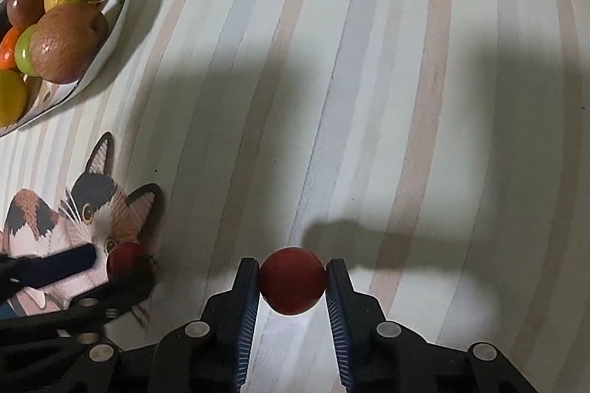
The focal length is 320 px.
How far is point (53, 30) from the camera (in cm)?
15.7
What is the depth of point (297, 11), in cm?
16.9
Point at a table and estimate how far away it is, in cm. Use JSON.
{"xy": [398, 92], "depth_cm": 14.8}
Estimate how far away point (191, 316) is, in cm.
17.3
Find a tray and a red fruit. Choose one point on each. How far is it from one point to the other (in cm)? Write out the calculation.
Tray: pixel (106, 56), depth ≈ 19.3 cm
Red fruit: pixel (294, 280), depth ≈ 11.4 cm
Offset across the image ≈ 18.8 cm
Depth offset = 19.3 − 11.4 = 7.9 cm
Distance = √(offset across the image² + depth offset²) = √(18.8² + 7.9²) = 20.4 cm
